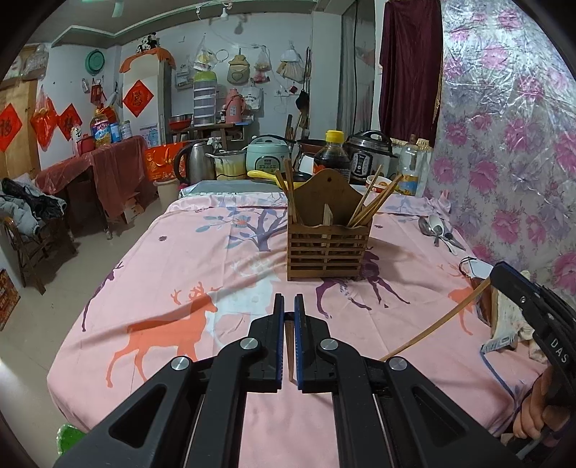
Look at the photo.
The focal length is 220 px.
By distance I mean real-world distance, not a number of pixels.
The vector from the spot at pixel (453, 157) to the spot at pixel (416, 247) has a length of 428 mm.
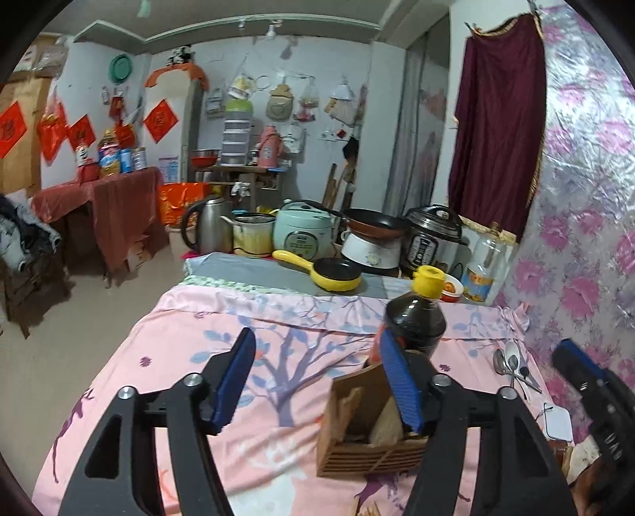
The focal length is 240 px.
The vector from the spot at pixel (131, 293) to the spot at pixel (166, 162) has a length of 1254 mm.
